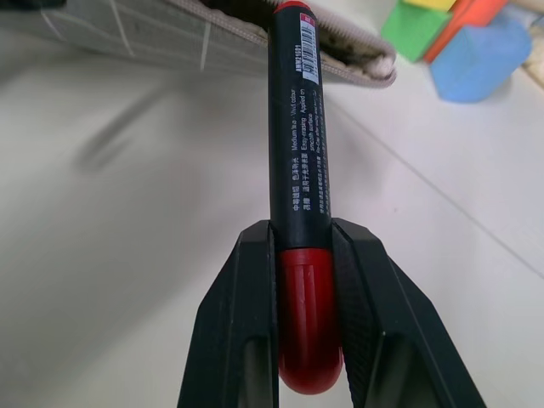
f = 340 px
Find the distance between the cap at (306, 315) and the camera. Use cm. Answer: It's about 7.8 cm away.
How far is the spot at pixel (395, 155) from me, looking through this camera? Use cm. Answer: Approximately 26.8 cm.
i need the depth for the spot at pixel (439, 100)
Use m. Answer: It's about 0.324 m away.
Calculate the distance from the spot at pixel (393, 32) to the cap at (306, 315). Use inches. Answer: ~13.5 in
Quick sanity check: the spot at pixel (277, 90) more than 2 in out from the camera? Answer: yes
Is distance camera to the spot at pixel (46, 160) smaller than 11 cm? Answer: no
